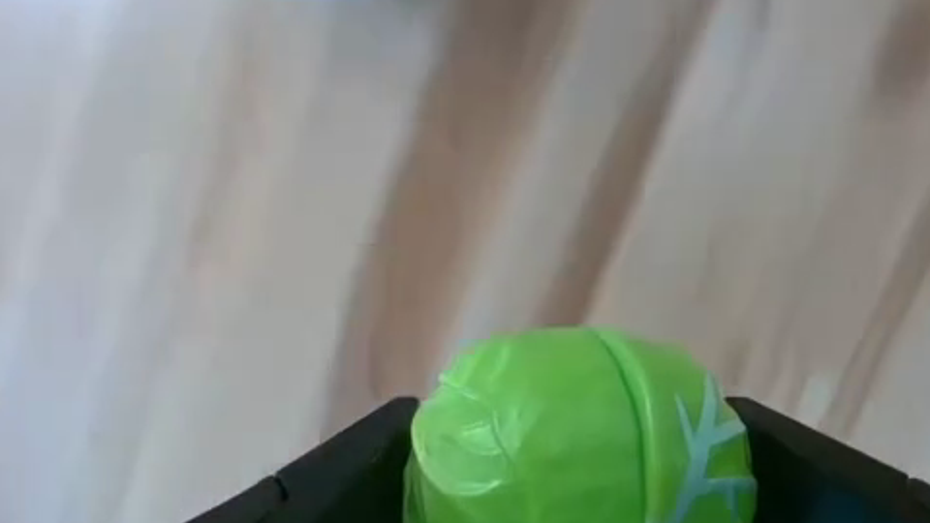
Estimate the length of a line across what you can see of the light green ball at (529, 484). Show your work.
Real span ≈ 4.8 cm
Edge pixels: (407, 473), (754, 505)
Apparent span = √((754 − 407)² + (505 − 473)²) = 348 px
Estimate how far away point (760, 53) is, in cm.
20.6
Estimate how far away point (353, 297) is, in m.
0.236
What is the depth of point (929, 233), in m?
0.202
